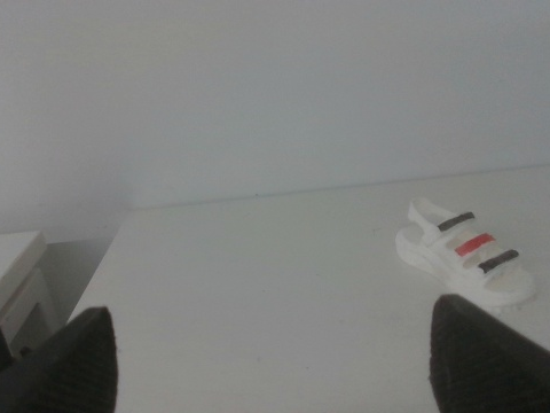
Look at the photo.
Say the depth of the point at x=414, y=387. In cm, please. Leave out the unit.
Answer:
34.3
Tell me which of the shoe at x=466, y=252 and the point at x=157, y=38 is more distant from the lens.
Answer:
point at x=157, y=38
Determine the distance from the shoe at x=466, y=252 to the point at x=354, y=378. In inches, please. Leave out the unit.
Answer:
5.6
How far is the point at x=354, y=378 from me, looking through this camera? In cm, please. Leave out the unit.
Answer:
35.7
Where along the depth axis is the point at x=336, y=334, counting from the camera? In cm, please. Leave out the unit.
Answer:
40.3
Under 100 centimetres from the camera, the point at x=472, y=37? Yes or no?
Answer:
yes
